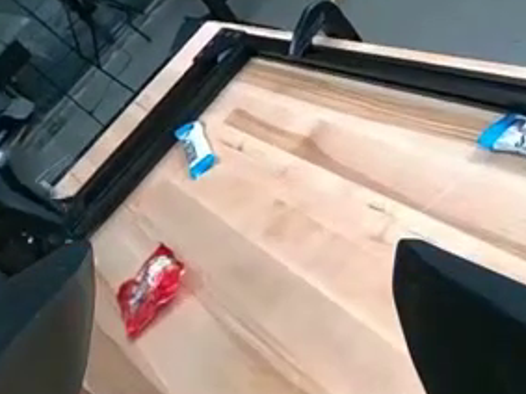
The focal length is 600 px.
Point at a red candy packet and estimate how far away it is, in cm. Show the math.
Location: (149, 290)
Edges: (122, 318), (177, 260)
Size in pixels = sqrt((177 - 122)^2 + (318 - 260)^2) = 80 px
Physical size: about 7.5 cm
Distance = focal length * physical size / size in pixels = 600 * 7.5 / 80 = 56.2 cm
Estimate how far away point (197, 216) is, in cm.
59.9
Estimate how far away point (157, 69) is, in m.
3.175
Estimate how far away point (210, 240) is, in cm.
56.1
